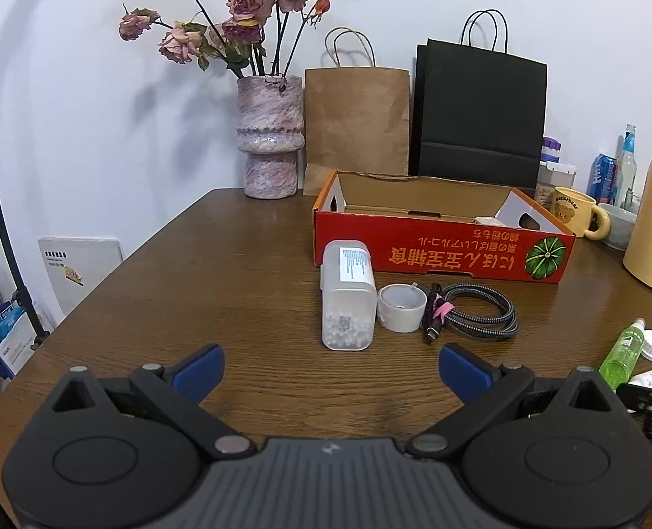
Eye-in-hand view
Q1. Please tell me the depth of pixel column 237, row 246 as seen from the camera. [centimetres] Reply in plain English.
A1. Looking through the camera, pixel column 237, row 246 is about 45.3 cm away.

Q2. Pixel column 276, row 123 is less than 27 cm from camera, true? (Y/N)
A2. N

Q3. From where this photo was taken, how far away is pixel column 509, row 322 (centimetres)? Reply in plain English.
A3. From the lens, pixel column 509, row 322 is about 28.9 cm away.

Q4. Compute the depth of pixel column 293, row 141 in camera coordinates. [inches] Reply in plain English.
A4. Pixel column 293, row 141 is at a depth of 23.5 in.

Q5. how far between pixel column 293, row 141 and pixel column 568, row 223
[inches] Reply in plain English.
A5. Going straight from pixel column 293, row 141 to pixel column 568, row 223 covers 21.7 in.

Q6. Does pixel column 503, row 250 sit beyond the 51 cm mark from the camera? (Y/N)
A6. N

